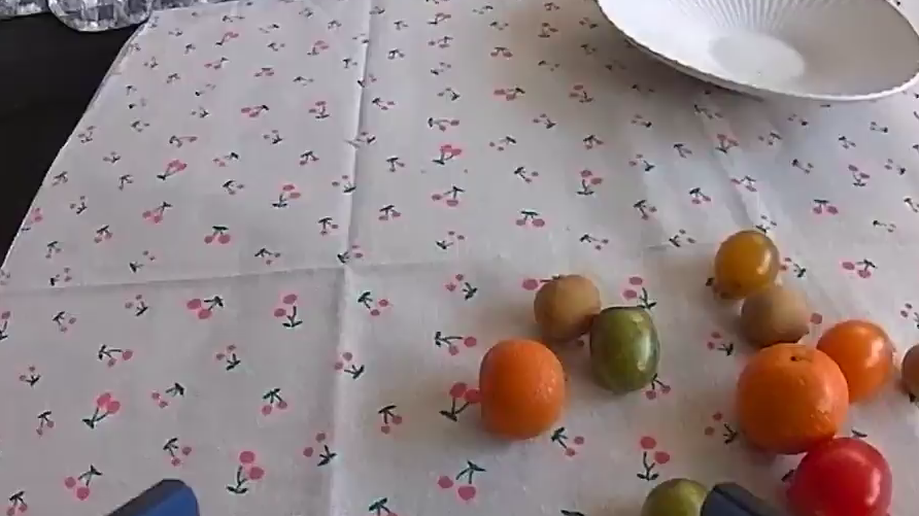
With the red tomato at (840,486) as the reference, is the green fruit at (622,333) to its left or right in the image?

left

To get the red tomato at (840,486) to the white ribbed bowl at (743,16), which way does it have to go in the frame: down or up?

up

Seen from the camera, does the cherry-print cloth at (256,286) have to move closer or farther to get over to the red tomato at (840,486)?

closer

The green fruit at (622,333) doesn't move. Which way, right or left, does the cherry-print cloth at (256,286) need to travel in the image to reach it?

right

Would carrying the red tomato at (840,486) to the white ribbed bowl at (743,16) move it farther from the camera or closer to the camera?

farther

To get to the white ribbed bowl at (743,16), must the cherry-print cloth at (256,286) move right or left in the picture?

right

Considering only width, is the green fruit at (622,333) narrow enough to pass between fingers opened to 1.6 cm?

No

